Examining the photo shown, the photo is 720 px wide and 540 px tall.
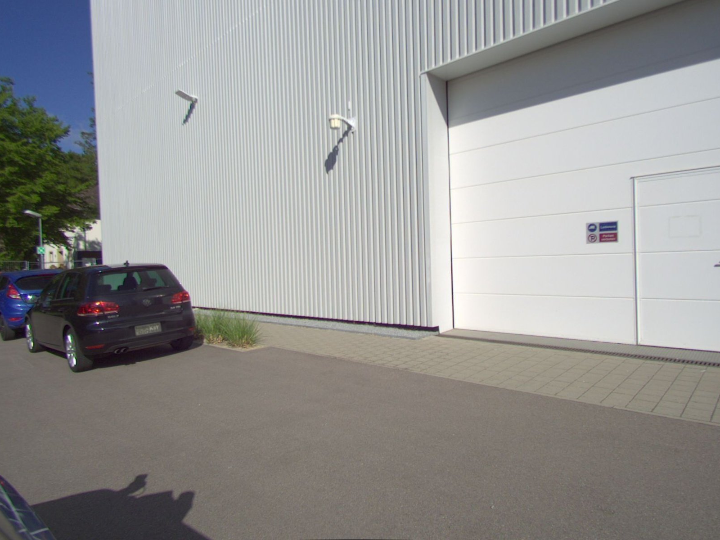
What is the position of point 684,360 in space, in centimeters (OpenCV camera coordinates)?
(402, 109, 557)

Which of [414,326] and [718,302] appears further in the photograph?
[414,326]

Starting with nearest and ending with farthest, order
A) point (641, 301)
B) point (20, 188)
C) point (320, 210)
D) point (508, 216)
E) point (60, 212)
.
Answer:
point (641, 301) < point (508, 216) < point (320, 210) < point (20, 188) < point (60, 212)

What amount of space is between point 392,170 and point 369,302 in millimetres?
2437

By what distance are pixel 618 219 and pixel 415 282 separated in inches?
126

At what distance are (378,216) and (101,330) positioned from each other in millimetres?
4810

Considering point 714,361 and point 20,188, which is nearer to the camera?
point 714,361

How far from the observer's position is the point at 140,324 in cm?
637

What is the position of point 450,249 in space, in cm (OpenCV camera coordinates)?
(163, -35, 805)

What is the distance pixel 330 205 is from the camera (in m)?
9.27

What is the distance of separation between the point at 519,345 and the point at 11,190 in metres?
35.7

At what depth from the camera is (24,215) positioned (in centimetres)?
2969

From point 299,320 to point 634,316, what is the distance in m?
6.47

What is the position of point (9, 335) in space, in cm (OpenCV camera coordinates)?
(-746, 136, 956)

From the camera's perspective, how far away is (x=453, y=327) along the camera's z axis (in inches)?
315

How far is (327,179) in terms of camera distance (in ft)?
30.5

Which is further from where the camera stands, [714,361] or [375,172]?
[375,172]

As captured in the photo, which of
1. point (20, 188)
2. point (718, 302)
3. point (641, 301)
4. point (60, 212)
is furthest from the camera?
point (60, 212)

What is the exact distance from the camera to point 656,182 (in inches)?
234

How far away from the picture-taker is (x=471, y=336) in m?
7.64

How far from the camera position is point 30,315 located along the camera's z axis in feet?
25.5

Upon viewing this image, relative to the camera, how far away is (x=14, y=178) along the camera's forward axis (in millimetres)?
30893

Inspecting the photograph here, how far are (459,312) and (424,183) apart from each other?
7.58 ft
